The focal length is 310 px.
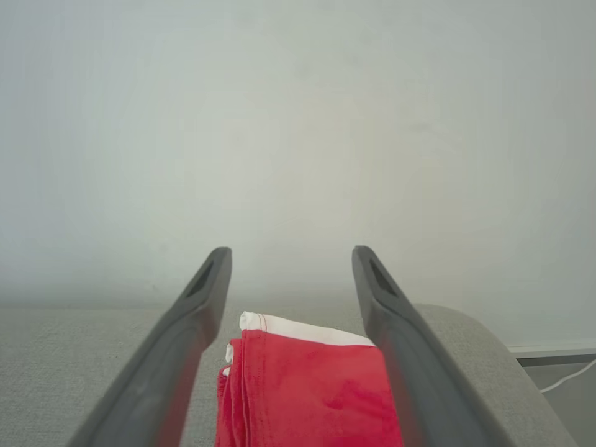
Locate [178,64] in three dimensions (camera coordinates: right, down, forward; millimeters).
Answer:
(-130, -173, 331)

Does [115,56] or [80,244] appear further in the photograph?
[80,244]

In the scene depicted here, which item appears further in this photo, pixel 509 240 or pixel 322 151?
pixel 509 240

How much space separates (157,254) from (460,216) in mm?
483

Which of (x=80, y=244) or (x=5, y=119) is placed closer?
(x=5, y=119)

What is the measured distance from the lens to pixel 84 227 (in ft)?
1.412

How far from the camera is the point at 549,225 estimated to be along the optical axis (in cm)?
50.4

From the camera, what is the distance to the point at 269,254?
502 millimetres

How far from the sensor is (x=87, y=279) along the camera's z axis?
49.3cm

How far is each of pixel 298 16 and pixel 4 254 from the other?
20.49 inches

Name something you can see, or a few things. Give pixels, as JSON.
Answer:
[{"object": "garment", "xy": [303, 392]}]

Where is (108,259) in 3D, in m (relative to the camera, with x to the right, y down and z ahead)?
(-0.289, 0.056, 0.470)

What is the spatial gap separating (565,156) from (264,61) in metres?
0.454

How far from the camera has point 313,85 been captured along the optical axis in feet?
1.177

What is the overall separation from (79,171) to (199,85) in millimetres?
191

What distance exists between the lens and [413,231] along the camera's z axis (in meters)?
0.503

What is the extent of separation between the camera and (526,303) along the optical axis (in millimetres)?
609

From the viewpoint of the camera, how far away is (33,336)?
0.264 m
